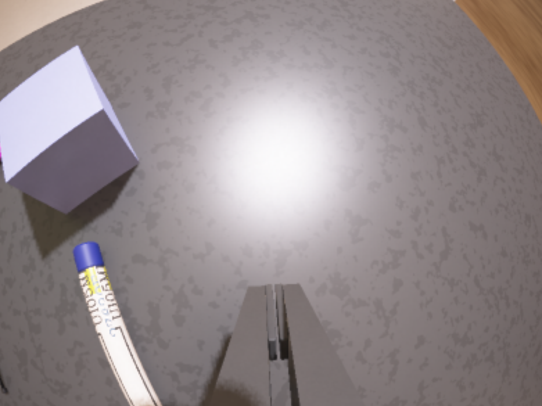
- How far is the marker at (124, 352) from me, looking through this camera?
- about 9.9 cm
- Depth estimate for the cube at (61, 135), please.
- about 8.4 cm
- Check whether the surface at (136, 216) lies at a greater depth than the surface at (527, 86). Reply YES or NO.
- NO
- From the camera's point of view, is the surface at (301, 166) or the surface at (114, 237) farther away?
- the surface at (301, 166)
